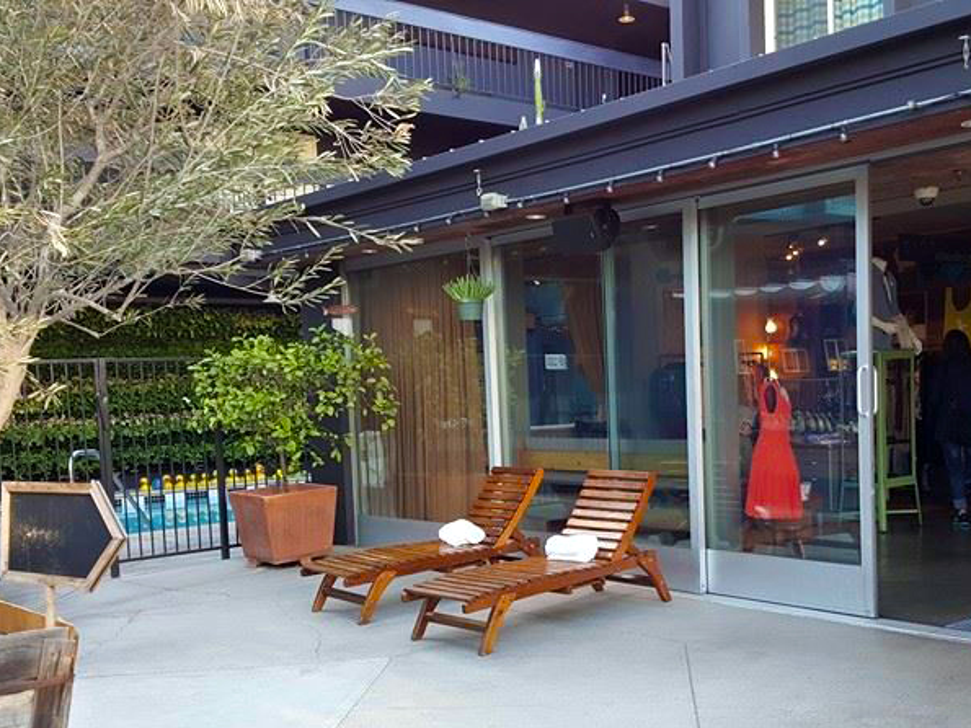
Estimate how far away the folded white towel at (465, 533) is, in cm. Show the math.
Opposite edges: (437, 535), (486, 535)
Real span ≈ 30.4 cm
Apparent span = 486 - 437 = 49 px
Focal length ≈ 1090 px
Depth = focal length * real span / apparent span = 1090 * 30.4 / 49 = 676.2 cm
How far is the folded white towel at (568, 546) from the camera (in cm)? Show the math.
Opposite edges: (544, 548), (599, 548)
Real span ≈ 31.4 cm
Apparent span = 599 - 544 = 55 px
Depth = focal length * real span / apparent span = 1090 * 31.4 / 55 = 622.3 cm
